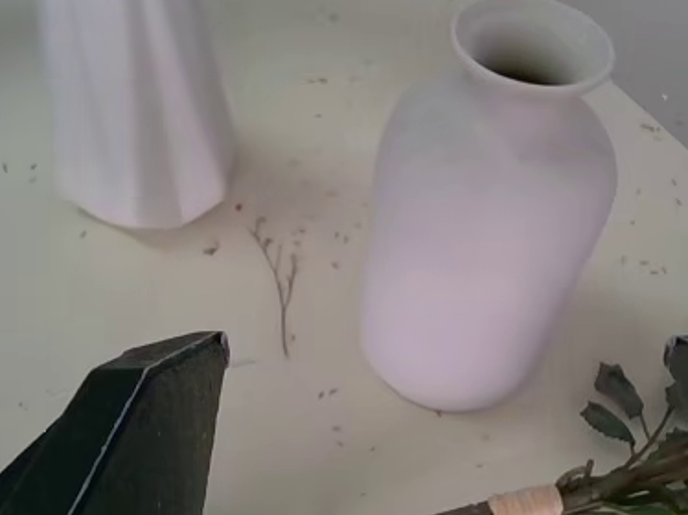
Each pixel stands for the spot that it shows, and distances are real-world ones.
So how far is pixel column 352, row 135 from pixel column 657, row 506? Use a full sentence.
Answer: The straight-line distance between pixel column 352, row 135 and pixel column 657, row 506 is 9.1 in.
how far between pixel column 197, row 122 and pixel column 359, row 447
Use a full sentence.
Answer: The direct distance between pixel column 197, row 122 and pixel column 359, row 447 works out to 5.6 in.
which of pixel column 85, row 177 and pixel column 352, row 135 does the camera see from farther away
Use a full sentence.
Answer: Of pixel column 85, row 177 and pixel column 352, row 135, the one with the larger depth is pixel column 352, row 135.
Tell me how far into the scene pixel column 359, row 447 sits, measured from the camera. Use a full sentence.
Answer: The picture puts pixel column 359, row 447 at a depth of 10.4 in.
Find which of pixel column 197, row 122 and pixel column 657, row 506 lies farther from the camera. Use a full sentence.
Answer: Of the pair pixel column 197, row 122 and pixel column 657, row 506, the one farther out is pixel column 197, row 122.
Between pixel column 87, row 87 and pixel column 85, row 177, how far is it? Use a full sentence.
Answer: Measured in 3D, the distance from pixel column 85, row 177 to pixel column 87, row 87 is 1.9 in.
